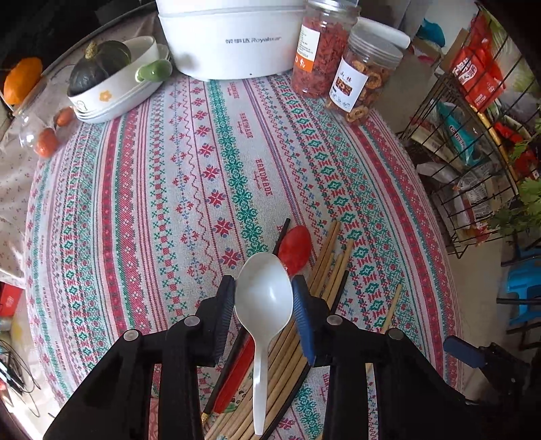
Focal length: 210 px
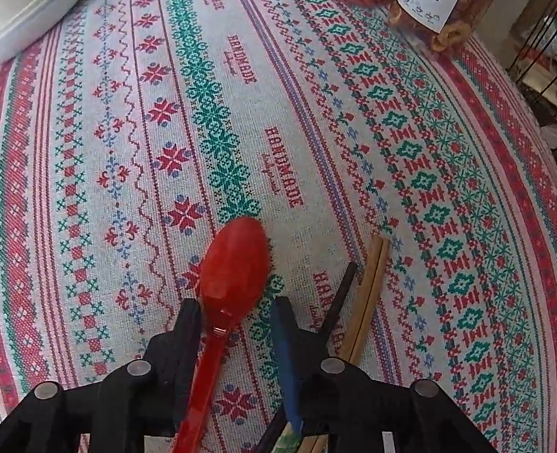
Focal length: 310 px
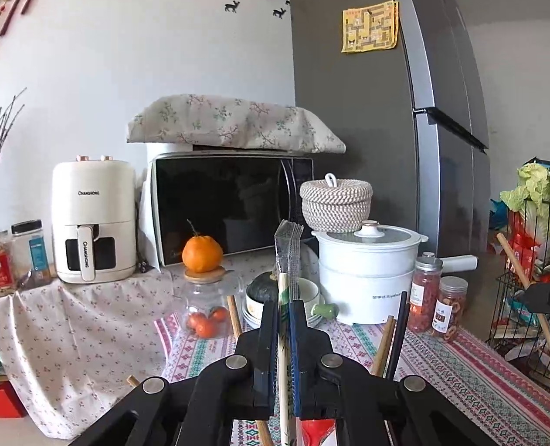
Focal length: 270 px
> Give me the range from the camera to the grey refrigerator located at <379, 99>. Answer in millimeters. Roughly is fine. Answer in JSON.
{"estimate_mm": 755}
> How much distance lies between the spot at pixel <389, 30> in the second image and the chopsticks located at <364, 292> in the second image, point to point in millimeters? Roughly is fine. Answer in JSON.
{"estimate_mm": 174}
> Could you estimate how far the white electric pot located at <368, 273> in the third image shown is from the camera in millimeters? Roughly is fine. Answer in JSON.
{"estimate_mm": 480}
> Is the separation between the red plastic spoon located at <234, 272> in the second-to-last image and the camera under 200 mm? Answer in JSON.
{"estimate": true}
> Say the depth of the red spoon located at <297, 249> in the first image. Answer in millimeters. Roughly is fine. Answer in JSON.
{"estimate_mm": 178}
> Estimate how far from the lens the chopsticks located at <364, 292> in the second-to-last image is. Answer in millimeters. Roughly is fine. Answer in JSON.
{"estimate_mm": 130}
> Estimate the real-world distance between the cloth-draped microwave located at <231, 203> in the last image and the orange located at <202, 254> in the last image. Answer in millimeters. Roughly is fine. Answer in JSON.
{"estimate_mm": 200}
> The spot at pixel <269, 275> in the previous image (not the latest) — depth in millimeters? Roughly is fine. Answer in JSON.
{"estimate_mm": 132}
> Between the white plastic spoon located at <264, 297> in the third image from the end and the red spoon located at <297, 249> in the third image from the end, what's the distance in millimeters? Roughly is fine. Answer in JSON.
{"estimate_mm": 68}
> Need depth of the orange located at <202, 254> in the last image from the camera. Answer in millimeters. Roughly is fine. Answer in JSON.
{"estimate_mm": 498}
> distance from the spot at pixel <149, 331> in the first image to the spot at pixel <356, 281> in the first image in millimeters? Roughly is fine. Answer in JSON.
{"estimate_mm": 197}
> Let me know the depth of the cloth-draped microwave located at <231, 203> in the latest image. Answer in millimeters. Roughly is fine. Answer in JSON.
{"estimate_mm": 664}
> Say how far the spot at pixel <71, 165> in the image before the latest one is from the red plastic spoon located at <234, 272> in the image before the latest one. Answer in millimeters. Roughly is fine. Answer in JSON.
{"estimate_mm": 108}
